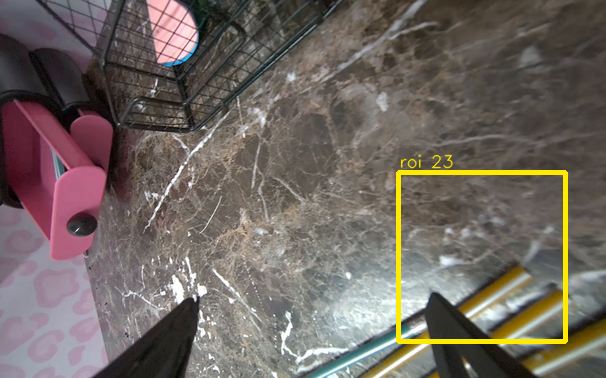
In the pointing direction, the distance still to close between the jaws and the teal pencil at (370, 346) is 3cm.
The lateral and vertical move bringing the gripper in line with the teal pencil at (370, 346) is 5cm to the right and 8cm down.
